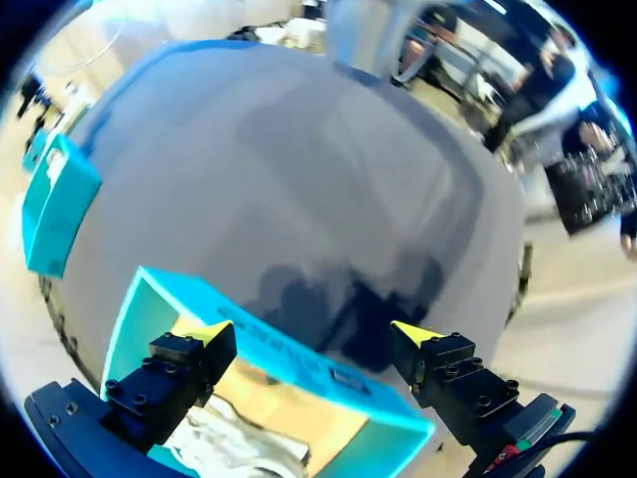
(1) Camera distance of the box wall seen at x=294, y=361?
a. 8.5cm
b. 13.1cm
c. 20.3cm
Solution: c.
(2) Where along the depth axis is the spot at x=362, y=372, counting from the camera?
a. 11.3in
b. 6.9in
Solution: a.
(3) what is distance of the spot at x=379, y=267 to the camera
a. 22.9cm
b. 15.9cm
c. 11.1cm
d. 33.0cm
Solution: d.
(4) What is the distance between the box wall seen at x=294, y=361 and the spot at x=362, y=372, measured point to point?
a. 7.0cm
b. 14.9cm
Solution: b.
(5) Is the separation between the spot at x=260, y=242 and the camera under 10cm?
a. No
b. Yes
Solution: a.
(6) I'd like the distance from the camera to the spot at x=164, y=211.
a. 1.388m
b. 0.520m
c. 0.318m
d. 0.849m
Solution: c.
